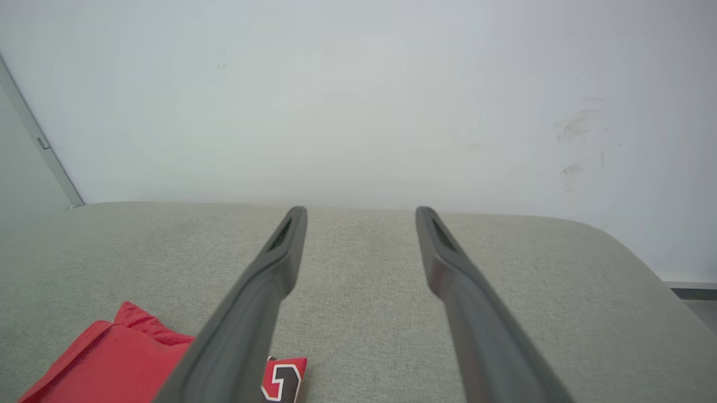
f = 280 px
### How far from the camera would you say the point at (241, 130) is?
Approx. 66.0 centimeters.

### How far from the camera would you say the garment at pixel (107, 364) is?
Approx. 21.3 centimeters.

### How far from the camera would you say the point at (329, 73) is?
Approx. 56.8 centimeters.

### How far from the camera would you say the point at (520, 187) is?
Approx. 61.9 centimeters.

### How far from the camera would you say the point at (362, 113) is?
Approx. 59.6 centimeters.

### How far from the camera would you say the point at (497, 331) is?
Approx. 6.1 centimeters.

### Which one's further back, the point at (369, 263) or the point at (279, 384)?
The point at (369, 263).

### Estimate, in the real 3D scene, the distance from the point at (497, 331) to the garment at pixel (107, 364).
Approx. 30.0 centimeters.

